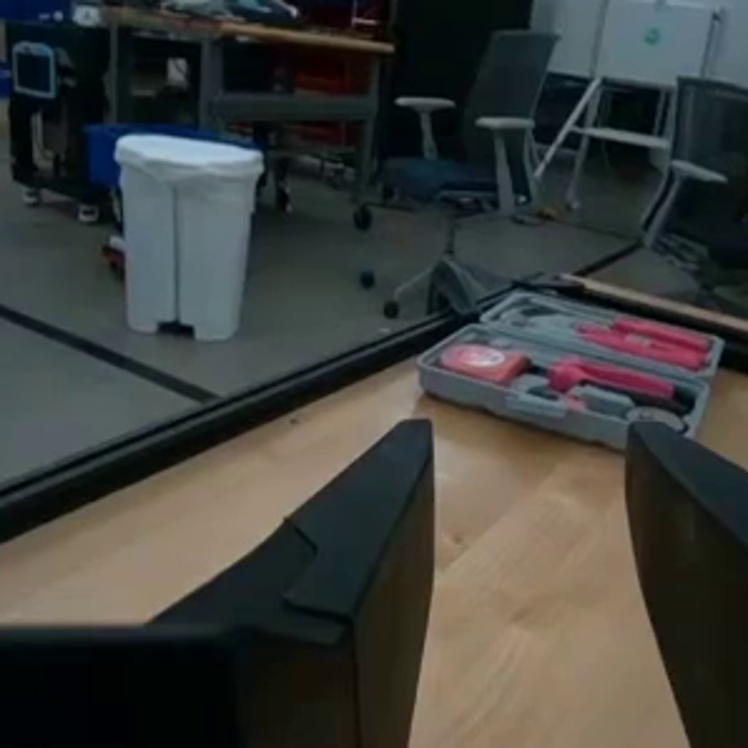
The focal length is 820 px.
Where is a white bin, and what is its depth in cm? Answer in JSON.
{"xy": [189, 176], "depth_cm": 249.4}
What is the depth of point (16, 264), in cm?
318.6
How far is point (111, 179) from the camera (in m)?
3.24
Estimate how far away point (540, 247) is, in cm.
442.0
